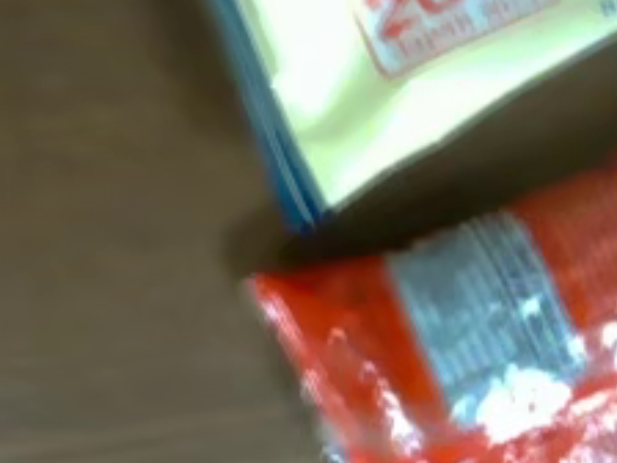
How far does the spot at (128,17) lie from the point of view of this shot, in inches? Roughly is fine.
8 in.
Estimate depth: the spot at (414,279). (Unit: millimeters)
211 mm.
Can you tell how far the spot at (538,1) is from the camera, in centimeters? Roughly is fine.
20 cm.
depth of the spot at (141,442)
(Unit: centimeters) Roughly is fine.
24 cm.
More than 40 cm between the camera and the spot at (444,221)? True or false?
False.
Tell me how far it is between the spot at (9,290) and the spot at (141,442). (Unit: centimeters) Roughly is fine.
5 cm.
